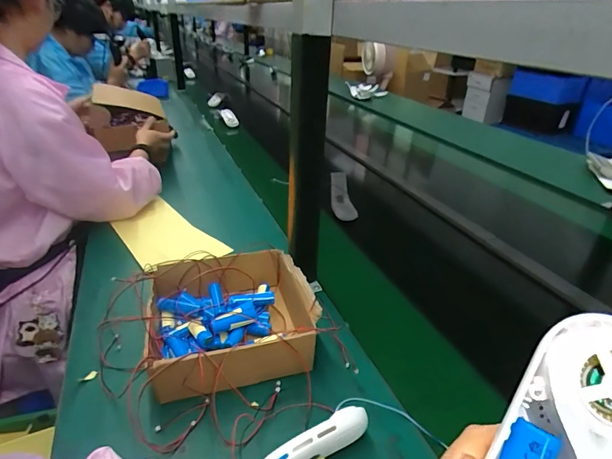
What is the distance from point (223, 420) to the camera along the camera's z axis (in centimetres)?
48.0

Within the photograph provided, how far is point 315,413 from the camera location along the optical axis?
47.5 cm

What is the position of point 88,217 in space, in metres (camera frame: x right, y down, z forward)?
(-0.443, -0.024, 0.805)

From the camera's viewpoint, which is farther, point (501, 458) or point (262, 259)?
point (262, 259)

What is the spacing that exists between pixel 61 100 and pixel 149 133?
34.9 centimetres

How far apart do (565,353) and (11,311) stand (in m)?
0.94

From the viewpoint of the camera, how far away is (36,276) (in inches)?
31.49

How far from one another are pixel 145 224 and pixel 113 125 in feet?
1.20

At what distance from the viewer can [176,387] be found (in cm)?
46.9

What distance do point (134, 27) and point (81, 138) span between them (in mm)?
2126

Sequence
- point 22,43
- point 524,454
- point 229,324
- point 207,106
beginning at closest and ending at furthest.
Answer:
point 524,454 → point 229,324 → point 22,43 → point 207,106

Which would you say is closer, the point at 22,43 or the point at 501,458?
the point at 501,458

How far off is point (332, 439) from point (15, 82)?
74.7cm

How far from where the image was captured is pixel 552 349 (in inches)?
6.87

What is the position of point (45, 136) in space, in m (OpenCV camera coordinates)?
(-0.444, -0.159, 0.674)

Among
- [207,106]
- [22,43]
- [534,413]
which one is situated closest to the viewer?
[534,413]

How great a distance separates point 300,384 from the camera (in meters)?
0.51

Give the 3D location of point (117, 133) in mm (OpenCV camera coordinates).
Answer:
(-516, -261, 1079)

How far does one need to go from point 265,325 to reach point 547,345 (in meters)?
0.45

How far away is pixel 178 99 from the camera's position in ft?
6.02

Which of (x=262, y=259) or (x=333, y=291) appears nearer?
(x=262, y=259)

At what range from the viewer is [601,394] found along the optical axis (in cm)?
16.0

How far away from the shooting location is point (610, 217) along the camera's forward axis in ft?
3.46
